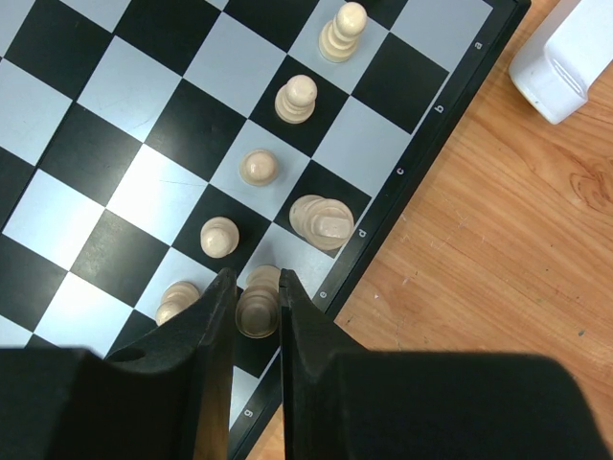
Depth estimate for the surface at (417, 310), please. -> roughly 8.2 inches
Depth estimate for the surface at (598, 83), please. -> roughly 8.2 inches
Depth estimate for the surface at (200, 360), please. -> roughly 2.7 inches
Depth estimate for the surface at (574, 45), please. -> roughly 7.2 inches
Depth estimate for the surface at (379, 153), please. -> roughly 7.1 inches
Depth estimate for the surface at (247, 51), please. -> roughly 6.6 inches
